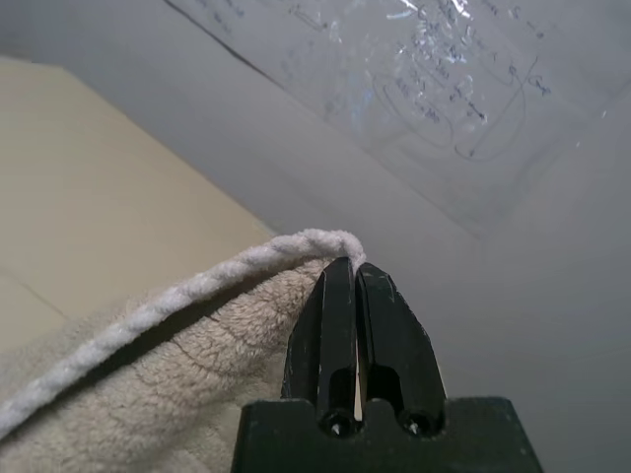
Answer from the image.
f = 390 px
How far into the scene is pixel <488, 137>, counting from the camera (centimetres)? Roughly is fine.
111 centimetres

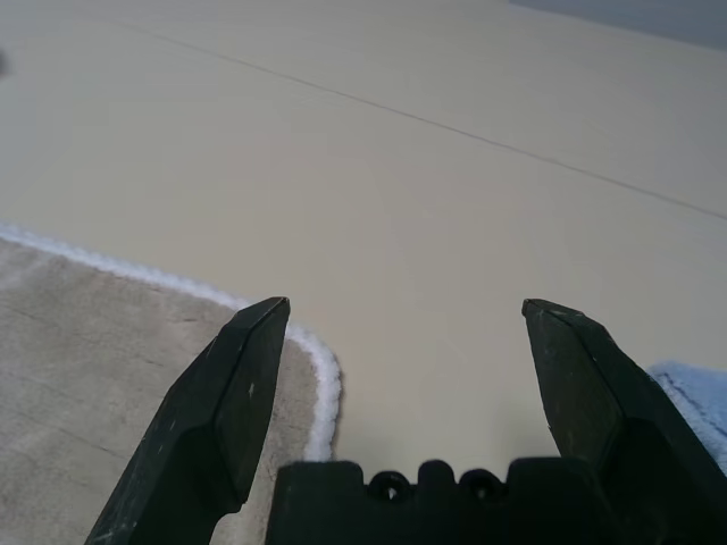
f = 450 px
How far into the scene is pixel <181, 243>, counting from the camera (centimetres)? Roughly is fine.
26 centimetres

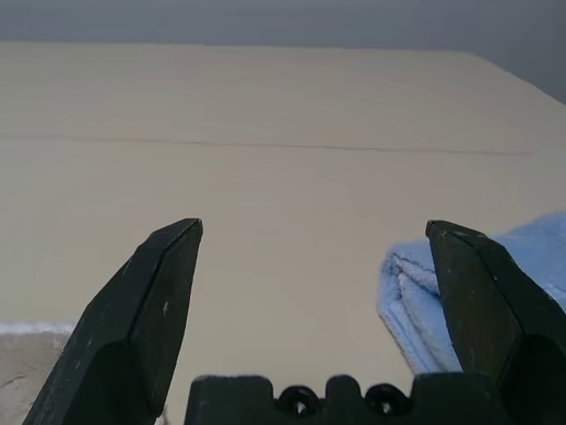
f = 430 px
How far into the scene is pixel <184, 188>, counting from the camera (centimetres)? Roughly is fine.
38 centimetres

